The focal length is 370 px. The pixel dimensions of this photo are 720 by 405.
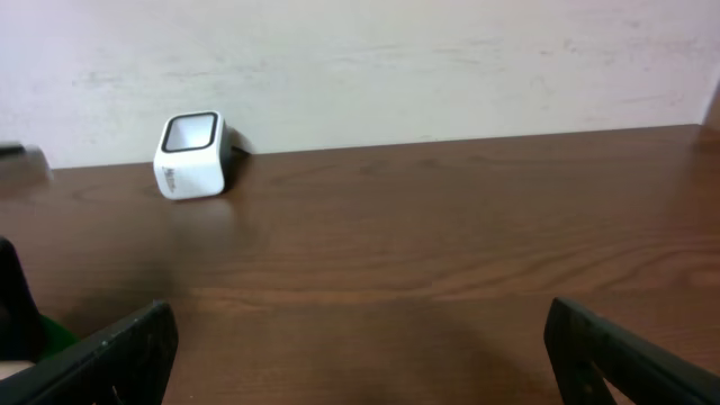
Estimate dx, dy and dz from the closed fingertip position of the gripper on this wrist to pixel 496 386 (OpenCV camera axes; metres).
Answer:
(0.094, 0.089, 0.148)

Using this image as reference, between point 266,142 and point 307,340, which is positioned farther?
point 266,142

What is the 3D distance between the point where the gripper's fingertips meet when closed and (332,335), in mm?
209

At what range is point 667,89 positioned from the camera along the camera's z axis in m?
0.550

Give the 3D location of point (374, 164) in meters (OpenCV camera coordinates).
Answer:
(0.026, -0.054, 0.544)

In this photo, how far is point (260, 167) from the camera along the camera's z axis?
1.872 ft

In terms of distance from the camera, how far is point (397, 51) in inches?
20.60

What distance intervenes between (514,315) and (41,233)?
21.86 inches

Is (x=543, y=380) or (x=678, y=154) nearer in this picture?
(x=543, y=380)

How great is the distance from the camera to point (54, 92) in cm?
56.5

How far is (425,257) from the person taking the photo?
1.186 feet

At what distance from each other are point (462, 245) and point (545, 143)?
11.61 inches

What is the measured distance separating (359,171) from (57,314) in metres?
0.373

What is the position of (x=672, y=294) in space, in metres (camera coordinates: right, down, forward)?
(0.258, 0.076, 0.296)

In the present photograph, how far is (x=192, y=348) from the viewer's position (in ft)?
0.954

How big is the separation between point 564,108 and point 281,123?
44.4 cm

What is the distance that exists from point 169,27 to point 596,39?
0.606 meters

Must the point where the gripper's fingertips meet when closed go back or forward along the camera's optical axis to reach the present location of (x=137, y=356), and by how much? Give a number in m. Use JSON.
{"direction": "back", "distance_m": 0.019}

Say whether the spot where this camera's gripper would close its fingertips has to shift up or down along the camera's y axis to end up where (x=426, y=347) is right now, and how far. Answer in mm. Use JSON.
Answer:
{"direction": "down", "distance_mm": 75}

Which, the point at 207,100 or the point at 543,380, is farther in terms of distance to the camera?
the point at 207,100

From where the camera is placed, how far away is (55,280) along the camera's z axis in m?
0.377

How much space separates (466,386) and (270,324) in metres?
0.160

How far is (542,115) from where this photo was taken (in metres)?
0.572

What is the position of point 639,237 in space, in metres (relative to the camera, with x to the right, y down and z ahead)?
(0.280, 0.037, 0.358)

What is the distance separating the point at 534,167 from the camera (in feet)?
1.639

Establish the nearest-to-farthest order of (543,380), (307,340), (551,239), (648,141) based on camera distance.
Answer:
(543,380) → (307,340) → (551,239) → (648,141)

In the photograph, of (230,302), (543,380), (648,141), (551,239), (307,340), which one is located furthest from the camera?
(648,141)
